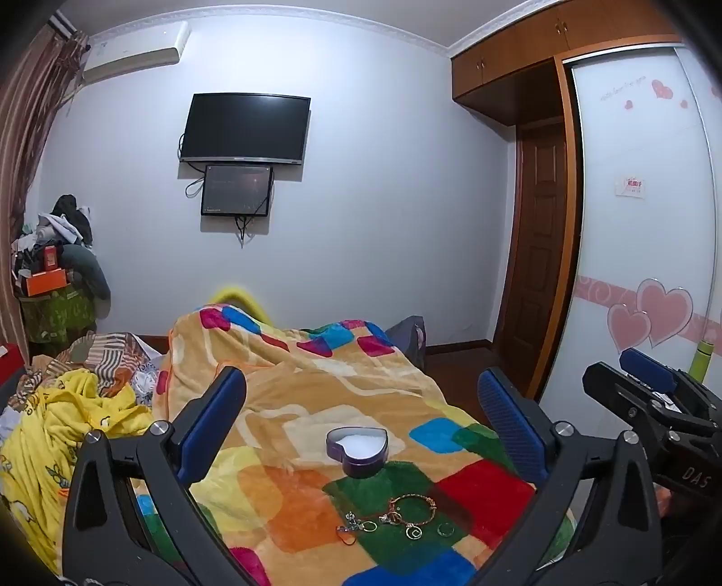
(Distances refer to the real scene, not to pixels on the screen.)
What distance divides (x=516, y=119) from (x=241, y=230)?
225.5 centimetres

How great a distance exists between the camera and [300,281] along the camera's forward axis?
1650mm

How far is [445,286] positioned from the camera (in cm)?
202.5

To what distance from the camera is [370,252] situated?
175.8 cm

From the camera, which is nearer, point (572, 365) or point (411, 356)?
point (572, 365)

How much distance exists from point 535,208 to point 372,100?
1.438 m

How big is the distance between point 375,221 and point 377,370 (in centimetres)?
111.1

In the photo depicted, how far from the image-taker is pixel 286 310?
1663 mm

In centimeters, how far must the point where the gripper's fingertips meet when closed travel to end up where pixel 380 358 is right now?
81.3

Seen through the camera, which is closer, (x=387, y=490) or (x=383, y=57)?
(x=387, y=490)

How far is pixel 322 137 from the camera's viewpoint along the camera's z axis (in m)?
1.479

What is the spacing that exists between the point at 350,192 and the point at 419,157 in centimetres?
56.2

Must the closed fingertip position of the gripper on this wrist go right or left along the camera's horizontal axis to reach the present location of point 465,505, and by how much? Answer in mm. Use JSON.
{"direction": "right", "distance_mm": 142}

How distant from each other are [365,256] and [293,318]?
599 mm

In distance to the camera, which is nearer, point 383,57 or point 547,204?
point 383,57

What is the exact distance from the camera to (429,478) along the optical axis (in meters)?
0.333

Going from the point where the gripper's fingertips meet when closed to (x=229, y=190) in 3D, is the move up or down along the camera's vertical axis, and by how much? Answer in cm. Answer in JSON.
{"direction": "up", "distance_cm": 57.8}

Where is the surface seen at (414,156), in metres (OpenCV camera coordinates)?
(0.352, -0.904, 1.697)

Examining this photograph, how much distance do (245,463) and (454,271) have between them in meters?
1.959

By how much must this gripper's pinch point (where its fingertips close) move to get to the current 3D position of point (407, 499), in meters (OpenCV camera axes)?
(0.062, 0.248, 0.164)

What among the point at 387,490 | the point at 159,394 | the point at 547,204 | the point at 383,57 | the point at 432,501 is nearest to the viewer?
the point at 432,501

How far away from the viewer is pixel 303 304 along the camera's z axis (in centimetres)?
169.3

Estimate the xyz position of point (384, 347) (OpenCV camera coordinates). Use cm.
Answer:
(8.1, 20.0, 96.8)

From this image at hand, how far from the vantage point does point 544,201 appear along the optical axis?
169.0cm

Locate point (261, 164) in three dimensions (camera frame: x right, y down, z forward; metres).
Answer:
(-0.553, -0.700, 1.360)

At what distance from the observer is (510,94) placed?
135.5 cm

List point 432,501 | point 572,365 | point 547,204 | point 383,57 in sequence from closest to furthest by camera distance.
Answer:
point 432,501
point 572,365
point 383,57
point 547,204
